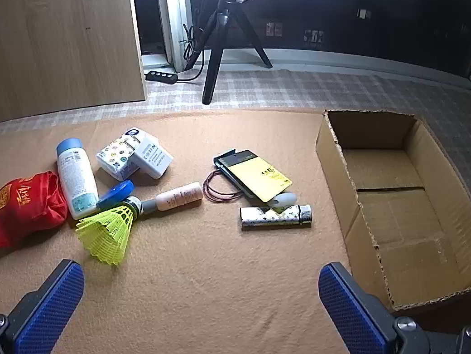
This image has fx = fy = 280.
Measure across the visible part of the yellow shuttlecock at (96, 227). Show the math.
Actual size ≈ 5.4 cm
Opposite edges: (77, 221), (128, 237)
Size in the image = √((128 − 77)² + (237 − 221)²) = 53 px
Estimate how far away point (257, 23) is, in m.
0.543
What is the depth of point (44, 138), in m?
0.438
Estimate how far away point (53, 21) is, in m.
0.383
